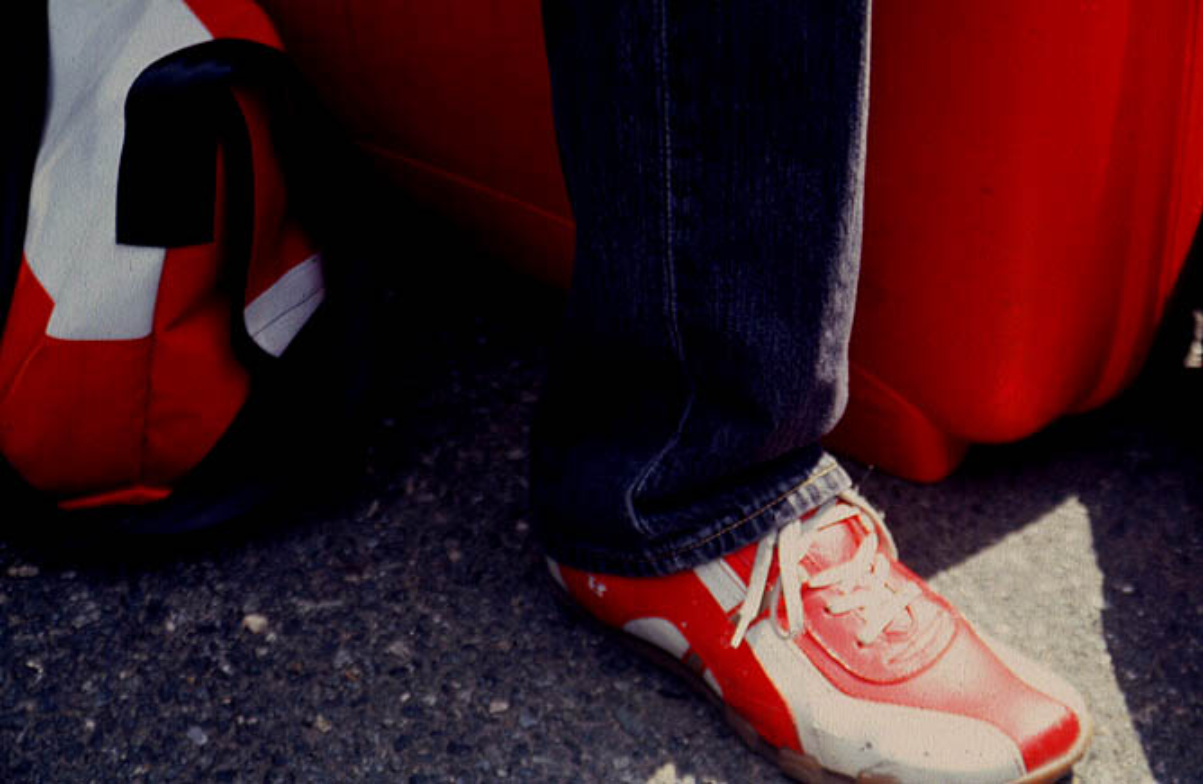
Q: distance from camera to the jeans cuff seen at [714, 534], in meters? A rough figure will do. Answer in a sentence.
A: Relative to the camera, the jeans cuff seen at [714, 534] sits at a depth of 0.97 m.
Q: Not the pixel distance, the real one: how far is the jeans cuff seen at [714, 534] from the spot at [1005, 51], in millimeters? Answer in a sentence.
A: In the real scene, the jeans cuff seen at [714, 534] and the spot at [1005, 51] are separated by 311 mm, point to point.
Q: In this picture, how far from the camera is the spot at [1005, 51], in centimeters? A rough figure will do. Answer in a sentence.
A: From the lens, the spot at [1005, 51] is about 91 cm away.
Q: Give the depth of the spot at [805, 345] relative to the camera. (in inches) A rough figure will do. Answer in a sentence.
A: From the lens, the spot at [805, 345] is about 35 in away.
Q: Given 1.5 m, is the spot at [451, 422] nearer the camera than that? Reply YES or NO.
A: YES
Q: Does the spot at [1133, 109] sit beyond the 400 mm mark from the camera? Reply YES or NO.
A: YES
